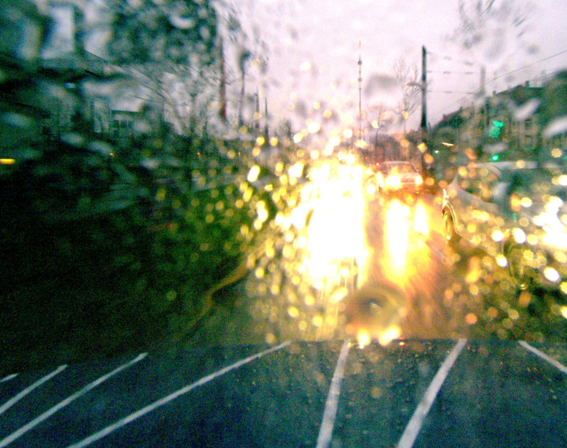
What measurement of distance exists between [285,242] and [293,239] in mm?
354

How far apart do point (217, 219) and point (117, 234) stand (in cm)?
238

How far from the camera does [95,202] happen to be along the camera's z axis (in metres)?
16.6

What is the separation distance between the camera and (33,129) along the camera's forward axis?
61.4 ft

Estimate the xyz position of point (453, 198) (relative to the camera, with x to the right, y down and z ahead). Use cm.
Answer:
(312, -43, 577)

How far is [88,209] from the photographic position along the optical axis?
14.1 metres

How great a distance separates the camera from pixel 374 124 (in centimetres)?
3565

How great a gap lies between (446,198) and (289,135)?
49706 millimetres

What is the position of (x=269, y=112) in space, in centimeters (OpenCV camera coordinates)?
(-117, -1091, 3292)

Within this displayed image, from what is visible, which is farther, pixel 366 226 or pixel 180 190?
pixel 366 226

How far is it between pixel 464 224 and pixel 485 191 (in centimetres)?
78

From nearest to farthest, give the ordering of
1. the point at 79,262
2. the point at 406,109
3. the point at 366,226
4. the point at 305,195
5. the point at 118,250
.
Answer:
the point at 79,262, the point at 118,250, the point at 366,226, the point at 305,195, the point at 406,109

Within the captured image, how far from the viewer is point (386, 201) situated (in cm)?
1604

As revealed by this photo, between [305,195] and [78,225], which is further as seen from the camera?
[305,195]

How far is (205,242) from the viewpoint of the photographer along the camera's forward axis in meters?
7.01

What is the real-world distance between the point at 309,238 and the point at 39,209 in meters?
11.0

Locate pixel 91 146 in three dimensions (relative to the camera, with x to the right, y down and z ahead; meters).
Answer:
(-9.72, -4.22, 19.72)

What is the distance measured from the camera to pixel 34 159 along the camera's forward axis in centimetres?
1867

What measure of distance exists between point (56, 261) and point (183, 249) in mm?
1760

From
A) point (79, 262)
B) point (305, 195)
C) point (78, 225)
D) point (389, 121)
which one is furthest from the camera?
point (389, 121)

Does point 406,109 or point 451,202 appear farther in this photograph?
point 406,109

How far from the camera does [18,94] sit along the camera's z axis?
597 inches

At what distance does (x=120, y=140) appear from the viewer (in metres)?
71.4
